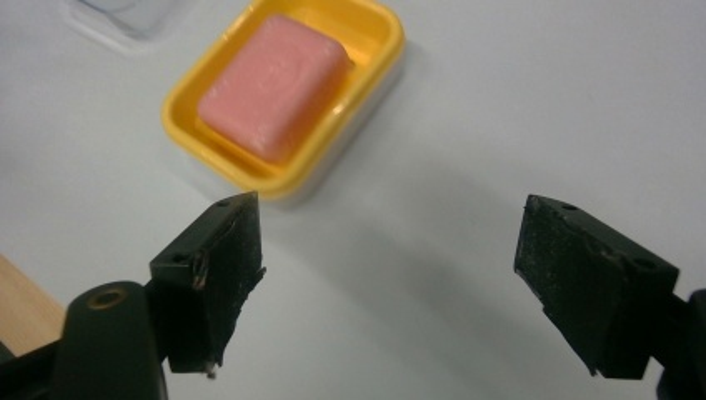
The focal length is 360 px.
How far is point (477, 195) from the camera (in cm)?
20.3
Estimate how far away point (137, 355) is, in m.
0.05
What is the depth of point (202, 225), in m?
0.08
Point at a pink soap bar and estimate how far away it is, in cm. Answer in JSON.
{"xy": [260, 104], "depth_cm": 18.6}
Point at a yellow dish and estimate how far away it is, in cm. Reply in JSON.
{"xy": [357, 20], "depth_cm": 21.6}
